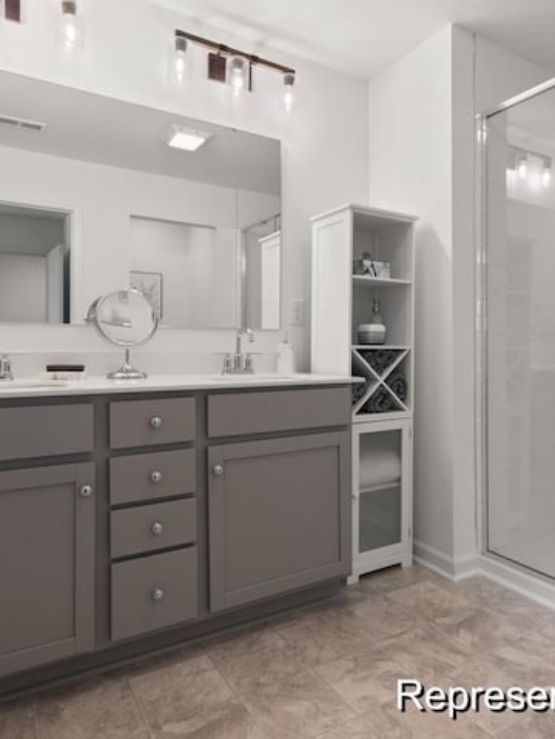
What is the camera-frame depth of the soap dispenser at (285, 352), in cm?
253.5
